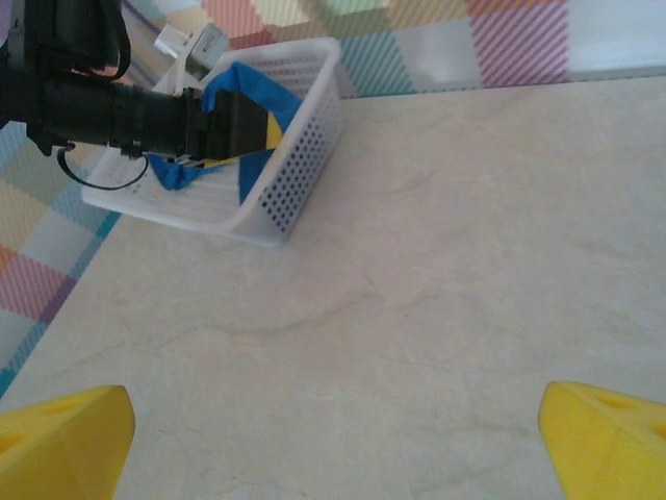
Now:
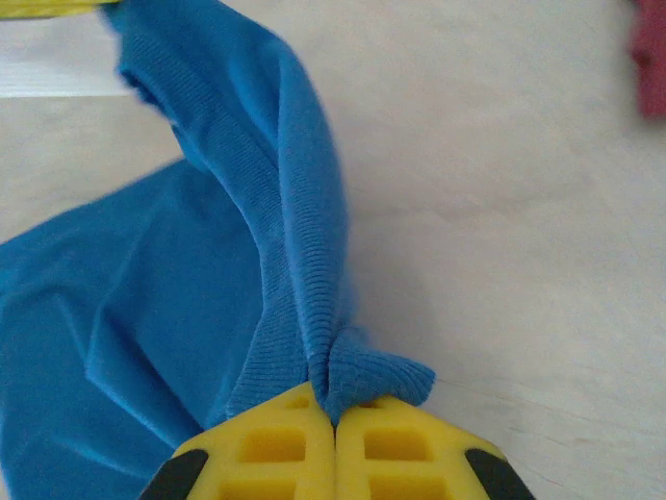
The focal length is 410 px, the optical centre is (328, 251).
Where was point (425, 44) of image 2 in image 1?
[559, 262]
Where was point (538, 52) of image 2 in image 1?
out of view
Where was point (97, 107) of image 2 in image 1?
[248, 252]
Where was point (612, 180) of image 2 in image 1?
out of view
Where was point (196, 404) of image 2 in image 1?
out of view
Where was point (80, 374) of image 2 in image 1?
out of view
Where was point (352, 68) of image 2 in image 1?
[483, 270]
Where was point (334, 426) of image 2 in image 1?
on the gripper
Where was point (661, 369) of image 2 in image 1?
out of view
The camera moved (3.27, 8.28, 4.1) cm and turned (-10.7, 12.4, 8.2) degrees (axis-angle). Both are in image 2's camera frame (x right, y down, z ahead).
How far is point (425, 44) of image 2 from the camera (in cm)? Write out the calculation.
Match in image 1: (559, 262)
Lens distortion: small
Corrected for the turn = (559, 262) rotated by (10.7, -12.4, -8.2) degrees = (450, 162)
Disparity in y = 162 - 44 = 118 px
Pixels from centre = 162 - 251 = -89 px
Depth = (focal length * move down - pixels from centre * move ahead) / disparity = (410 * 8.28 - (-89) * 4.1) / 118 = (3394.8 - (-364.9)) / 118 = 3759.7 / 118 = 31.9 cm
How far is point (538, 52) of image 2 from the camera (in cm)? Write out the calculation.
Match in image 1: out of view, so can't triangulate
Depth by eye: about 28.1 cm
